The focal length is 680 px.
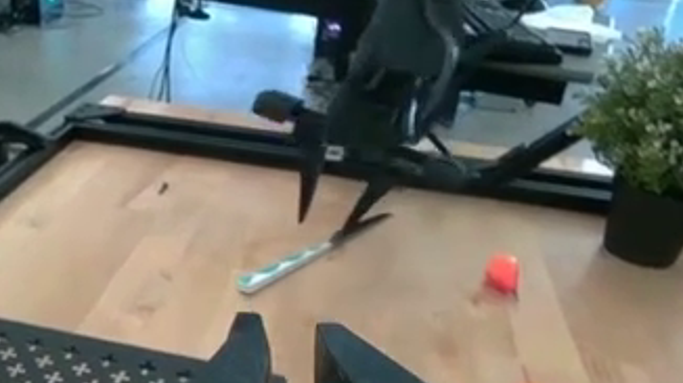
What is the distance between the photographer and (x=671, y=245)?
69.6cm

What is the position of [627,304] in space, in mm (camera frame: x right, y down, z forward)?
(244, 100, 634)

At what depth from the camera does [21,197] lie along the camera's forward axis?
64.9cm

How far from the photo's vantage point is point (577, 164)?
2.886 feet

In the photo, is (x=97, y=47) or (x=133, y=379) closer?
(x=133, y=379)

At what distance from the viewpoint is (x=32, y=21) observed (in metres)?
4.823

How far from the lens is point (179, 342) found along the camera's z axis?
1.595 feet

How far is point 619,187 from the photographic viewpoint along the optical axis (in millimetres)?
696

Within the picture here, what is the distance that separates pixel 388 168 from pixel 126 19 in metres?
4.963

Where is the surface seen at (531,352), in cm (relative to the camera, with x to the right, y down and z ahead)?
(14.2, 12.4, 54.5)

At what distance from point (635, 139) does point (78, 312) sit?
494 mm

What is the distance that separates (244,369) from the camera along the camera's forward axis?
8.5 cm

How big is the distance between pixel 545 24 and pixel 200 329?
109.3 centimetres

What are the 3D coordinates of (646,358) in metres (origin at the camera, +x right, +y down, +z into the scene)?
(0.232, 0.131, 0.564)

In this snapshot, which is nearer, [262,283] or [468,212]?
[262,283]

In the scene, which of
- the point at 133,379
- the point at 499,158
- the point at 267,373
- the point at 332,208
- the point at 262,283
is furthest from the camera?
the point at 499,158

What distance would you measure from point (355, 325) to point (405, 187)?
0.953 feet

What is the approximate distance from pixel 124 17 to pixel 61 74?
147.0cm

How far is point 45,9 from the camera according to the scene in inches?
189.22

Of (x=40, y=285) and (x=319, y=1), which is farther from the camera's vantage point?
(x=319, y=1)

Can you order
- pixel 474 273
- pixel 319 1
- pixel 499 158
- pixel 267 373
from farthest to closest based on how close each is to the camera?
pixel 319 1
pixel 499 158
pixel 474 273
pixel 267 373

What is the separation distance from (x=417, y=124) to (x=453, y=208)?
270 mm

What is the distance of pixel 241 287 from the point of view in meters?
0.559
